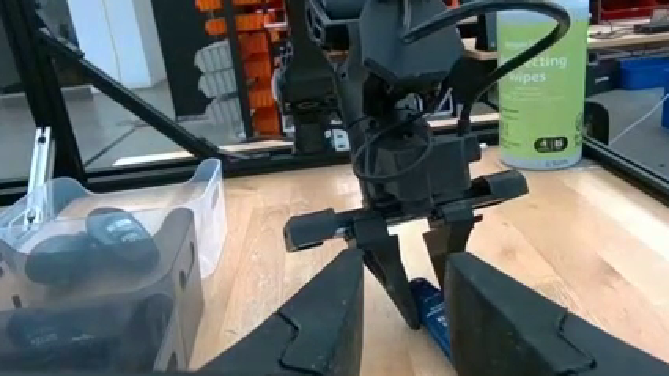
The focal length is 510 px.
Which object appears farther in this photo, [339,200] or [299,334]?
[339,200]

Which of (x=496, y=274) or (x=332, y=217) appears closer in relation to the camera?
(x=496, y=274)

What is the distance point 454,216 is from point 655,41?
2198 mm

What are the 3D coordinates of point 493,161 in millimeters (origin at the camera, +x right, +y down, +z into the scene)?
(221, -37, 701)

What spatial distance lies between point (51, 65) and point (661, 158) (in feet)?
9.491

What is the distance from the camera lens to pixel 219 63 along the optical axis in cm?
272.7

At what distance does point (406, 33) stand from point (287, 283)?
261 millimetres

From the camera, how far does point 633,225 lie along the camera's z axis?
48.2 centimetres

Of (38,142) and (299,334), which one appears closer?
(299,334)

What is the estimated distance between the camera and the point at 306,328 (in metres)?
0.070

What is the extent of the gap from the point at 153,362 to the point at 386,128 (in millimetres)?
214

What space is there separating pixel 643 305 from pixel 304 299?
37.8 centimetres

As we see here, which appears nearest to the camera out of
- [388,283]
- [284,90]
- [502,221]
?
[388,283]

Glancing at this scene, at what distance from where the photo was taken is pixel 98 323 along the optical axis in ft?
1.044

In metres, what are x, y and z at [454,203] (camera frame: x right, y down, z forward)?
(0.084, 0.011, 0.356)

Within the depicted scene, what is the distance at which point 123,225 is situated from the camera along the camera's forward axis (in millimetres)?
461

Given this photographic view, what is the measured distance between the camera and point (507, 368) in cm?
6.9

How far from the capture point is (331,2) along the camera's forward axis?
37.7cm

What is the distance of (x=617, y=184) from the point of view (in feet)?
1.892

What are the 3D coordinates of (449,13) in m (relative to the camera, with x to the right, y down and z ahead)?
(0.070, -0.106, 0.304)

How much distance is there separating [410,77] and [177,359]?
0.236 metres

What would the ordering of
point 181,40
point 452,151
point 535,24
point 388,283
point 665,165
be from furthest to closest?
point 181,40 > point 665,165 > point 535,24 > point 388,283 > point 452,151

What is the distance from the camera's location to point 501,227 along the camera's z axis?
0.515 meters
